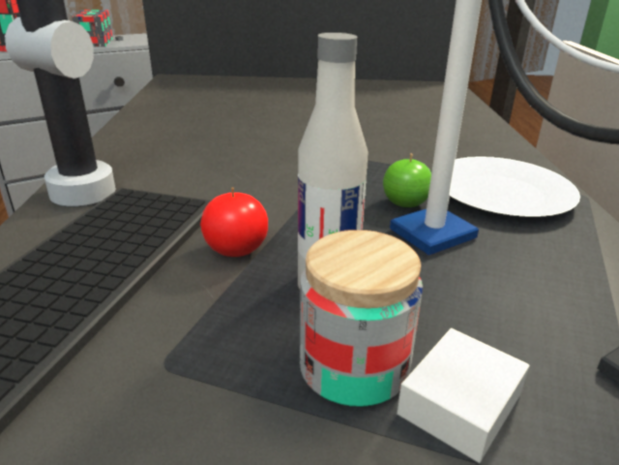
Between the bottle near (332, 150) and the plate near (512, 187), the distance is 395 millimetres.
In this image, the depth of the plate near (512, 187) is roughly 706 millimetres.
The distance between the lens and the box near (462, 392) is 345 millimetres.
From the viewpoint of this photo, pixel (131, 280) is 487 millimetres away.
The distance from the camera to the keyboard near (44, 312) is 440 millimetres.
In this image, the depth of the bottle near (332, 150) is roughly 413 millimetres.
